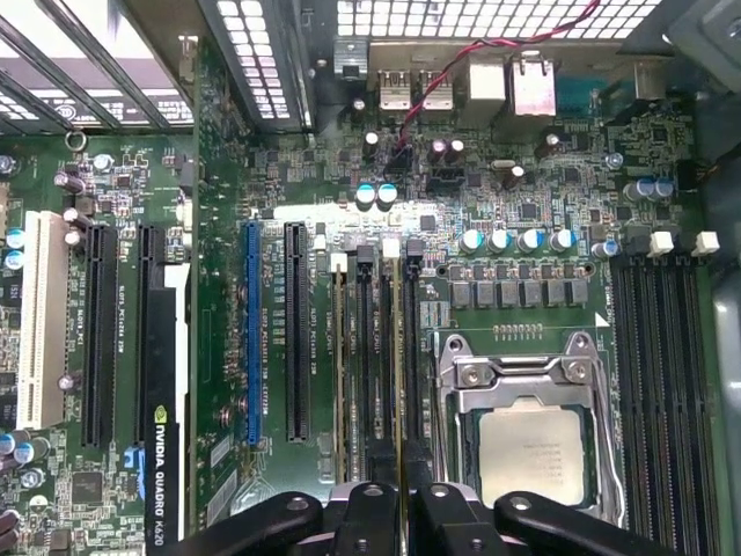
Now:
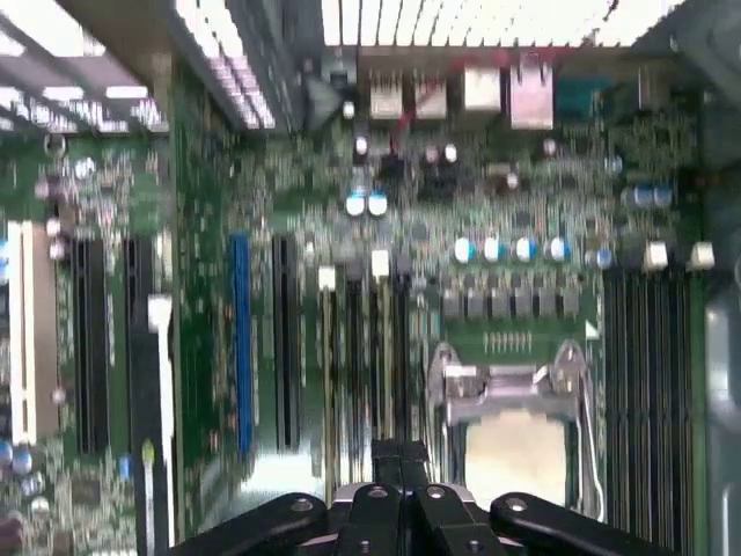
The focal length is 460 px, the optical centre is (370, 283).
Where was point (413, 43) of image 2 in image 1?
[421, 34]
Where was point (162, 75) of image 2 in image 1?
[188, 55]
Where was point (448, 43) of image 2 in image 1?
[454, 34]
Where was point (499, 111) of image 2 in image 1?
[503, 104]
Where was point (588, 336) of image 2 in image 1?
[598, 325]
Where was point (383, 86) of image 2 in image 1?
[392, 81]
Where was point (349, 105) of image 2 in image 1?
[359, 101]
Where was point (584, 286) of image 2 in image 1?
[591, 276]
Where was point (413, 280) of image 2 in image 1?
[423, 269]
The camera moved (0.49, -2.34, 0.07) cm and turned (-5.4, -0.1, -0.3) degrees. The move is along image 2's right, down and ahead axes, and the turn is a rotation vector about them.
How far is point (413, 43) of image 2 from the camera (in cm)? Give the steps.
In image 1: (421, 34)
Lens distortion: small
Without the rotation = (421, 34) rotated by (5.4, 0.1, 0.3) degrees = (426, -25)
Parallax in y = -25 − 43 = -68 px
Pixels from centre = -25 − 283 = -308 px
Depth = (focal length × move down − pixels from centre × move ahead) ÷ parallax = (460 × (-2.34) − (-308) × 0.07) ÷ (-68) = (-1076.4 − (-21.56)) ÷ (-68) = -1054.84 ÷ (-68) = 15.5 cm
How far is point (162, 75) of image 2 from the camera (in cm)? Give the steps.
In image 1: (188, 55)
Lens distortion: small
Without the rotation = (188, 55) rotated by (5.4, 0.1, 0.3) degrees = (181, -3)
Parallax in y = -3 − 75 = -78 px
Pixels from centre = -3 − 283 = -286 px
Depth = (focal length × move down − pixels from centre × move ahead) ÷ parallax = (460 × (-2.34) − (-286) × 0.07) ÷ (-78) = (-1076.4 − (-20.02)) ÷ (-78) = -1056.38 ÷ (-78) = 13.5 cm
